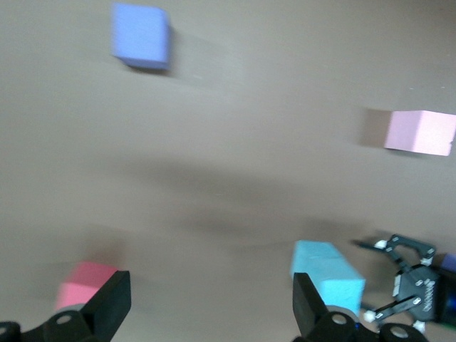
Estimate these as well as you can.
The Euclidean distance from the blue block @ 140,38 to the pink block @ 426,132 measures 40.2 cm.
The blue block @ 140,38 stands 6.6 cm high.
